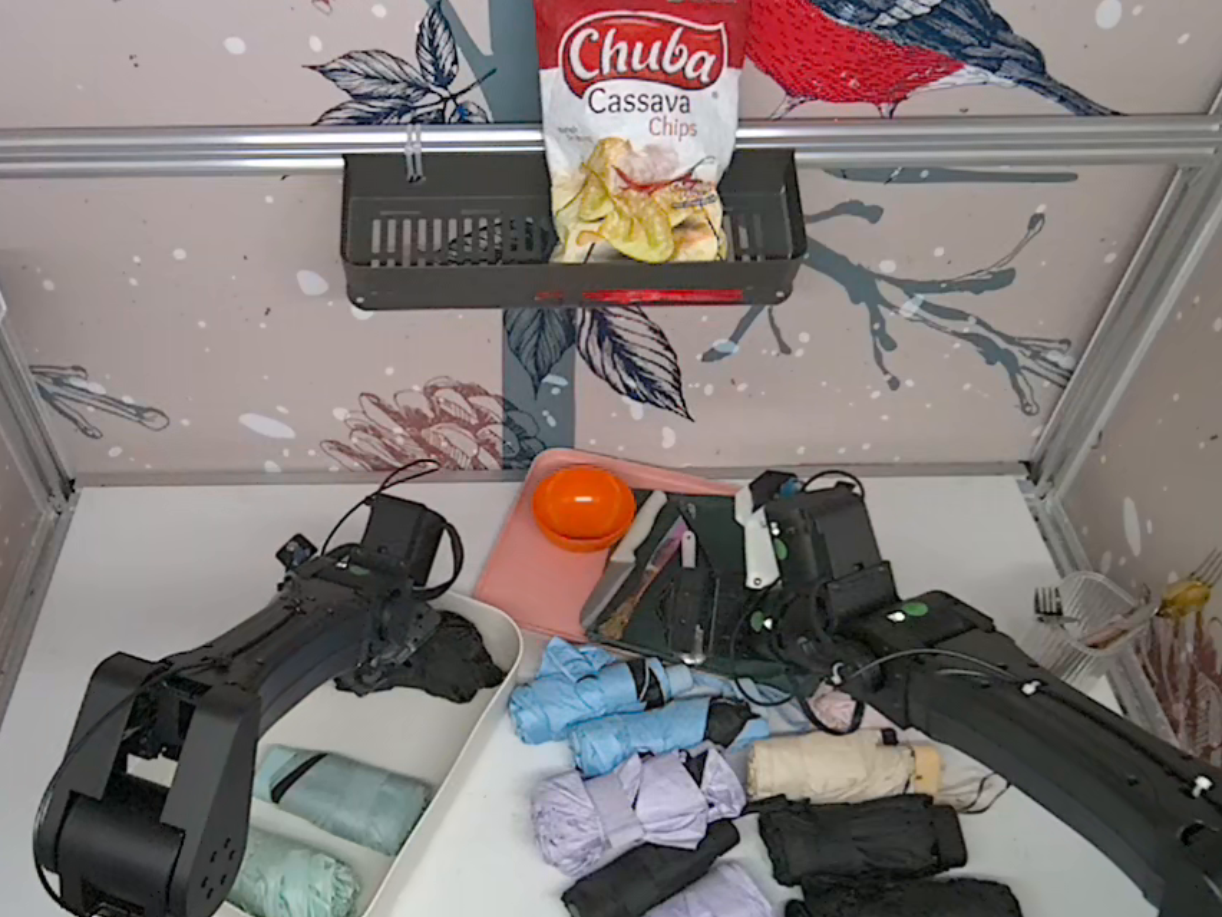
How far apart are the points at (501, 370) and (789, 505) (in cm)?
55.1
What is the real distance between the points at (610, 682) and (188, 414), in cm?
59.6
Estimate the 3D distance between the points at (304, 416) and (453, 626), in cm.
36.5
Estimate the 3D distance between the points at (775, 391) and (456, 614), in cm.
47.9
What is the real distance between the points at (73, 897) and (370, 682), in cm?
38.7
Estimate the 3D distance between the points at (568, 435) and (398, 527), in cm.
46.9
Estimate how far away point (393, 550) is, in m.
0.821
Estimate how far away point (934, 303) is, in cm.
113.7
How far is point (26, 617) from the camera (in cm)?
118.5
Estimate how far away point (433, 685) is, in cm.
99.8
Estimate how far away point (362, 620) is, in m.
0.715
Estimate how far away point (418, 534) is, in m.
0.828
